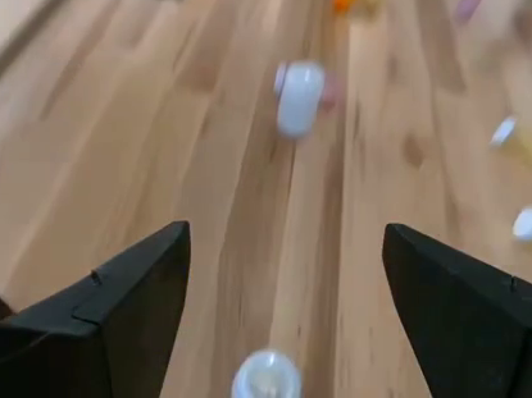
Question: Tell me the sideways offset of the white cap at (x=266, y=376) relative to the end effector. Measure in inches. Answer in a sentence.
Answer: Relative to the jaws, the side-to-side position of the white cap at (x=266, y=376) is 0.2 inches left.

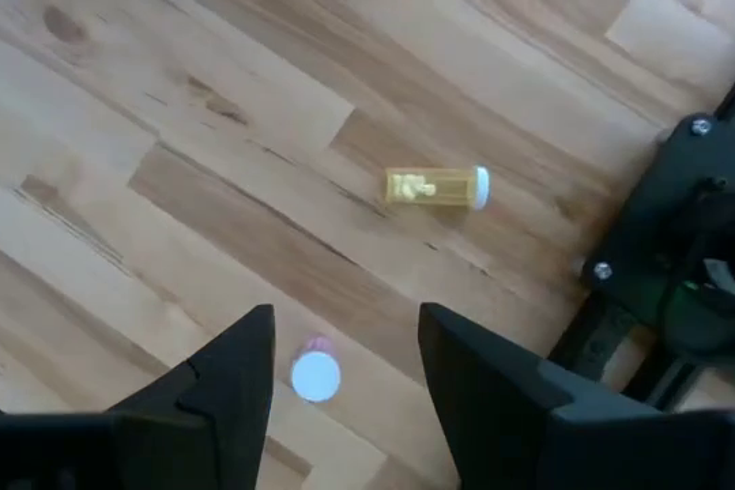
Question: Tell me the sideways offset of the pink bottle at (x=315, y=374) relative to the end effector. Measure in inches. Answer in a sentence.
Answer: Relative to the jaws, the side-to-side position of the pink bottle at (x=315, y=374) is 0.4 inches left.

